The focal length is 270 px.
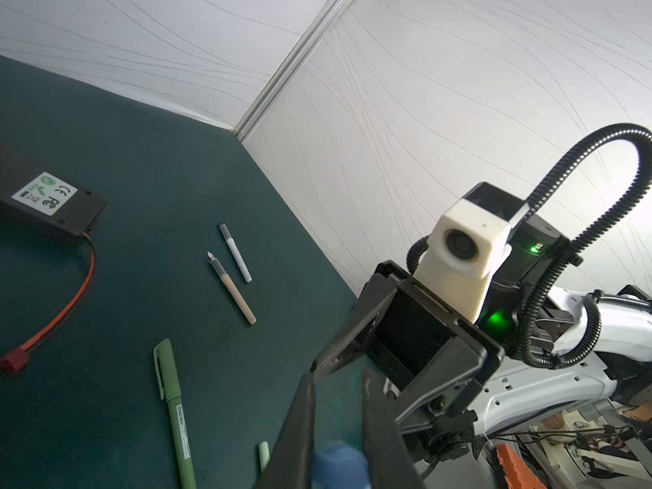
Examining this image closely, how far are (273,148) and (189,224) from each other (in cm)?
45.0

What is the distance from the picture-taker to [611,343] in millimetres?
321

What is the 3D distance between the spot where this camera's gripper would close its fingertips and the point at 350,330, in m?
0.07

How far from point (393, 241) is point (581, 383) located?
43.4 centimetres

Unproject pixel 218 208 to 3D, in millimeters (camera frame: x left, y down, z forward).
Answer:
(204, -66, 528)

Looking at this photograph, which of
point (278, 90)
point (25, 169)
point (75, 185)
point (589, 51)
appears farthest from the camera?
point (278, 90)

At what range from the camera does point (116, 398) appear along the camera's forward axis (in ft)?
0.82

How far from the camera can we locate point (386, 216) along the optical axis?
72.5 cm

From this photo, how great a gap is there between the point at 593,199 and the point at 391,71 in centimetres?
52.7

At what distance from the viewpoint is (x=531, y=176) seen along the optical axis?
0.60 m

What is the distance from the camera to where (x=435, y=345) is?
0.19 m

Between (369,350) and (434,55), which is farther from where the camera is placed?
(434,55)

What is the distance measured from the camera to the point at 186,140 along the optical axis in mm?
588

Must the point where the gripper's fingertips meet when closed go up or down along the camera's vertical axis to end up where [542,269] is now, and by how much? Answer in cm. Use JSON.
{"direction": "up", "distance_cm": 2.9}

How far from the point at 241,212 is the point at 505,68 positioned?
2.140ft

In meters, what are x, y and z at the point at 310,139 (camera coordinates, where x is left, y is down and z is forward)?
(0.043, -0.282, 0.775)

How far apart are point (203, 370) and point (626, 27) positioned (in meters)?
0.93

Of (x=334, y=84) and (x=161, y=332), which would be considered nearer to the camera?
(x=161, y=332)

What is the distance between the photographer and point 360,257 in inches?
30.11

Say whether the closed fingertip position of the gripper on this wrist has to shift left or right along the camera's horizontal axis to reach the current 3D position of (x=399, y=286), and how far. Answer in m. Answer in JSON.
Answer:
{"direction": "right", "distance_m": 0.052}

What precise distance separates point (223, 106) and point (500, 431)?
0.87m

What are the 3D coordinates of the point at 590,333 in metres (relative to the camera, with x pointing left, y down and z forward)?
(-0.278, 0.088, 0.283)

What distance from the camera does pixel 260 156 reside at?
2.760ft

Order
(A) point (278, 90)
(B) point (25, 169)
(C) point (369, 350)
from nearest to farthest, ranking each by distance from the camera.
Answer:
1. (C) point (369, 350)
2. (B) point (25, 169)
3. (A) point (278, 90)

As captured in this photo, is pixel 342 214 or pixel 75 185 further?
pixel 342 214

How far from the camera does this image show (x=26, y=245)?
0.27m

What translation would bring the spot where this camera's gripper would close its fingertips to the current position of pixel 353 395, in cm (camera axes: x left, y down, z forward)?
(-3.9, 15.7, 31.0)
